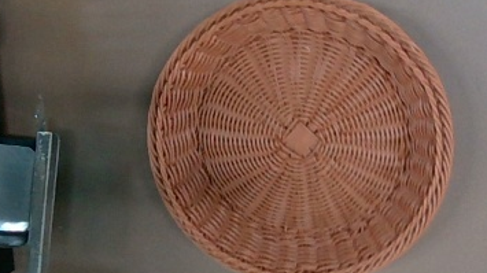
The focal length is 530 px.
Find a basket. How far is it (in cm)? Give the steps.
Location: (301, 140)
Opposite edges: (148, 138), (453, 138)
Span in pixels = 453 - 148 = 305 px
Physical span ≈ 29.0 cm
Distance = focal length * physical span / span in pixels = 530 * 29.0 / 305 = 50.4 cm
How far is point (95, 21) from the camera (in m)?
0.547
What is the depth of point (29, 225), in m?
0.534
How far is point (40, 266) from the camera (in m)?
0.538
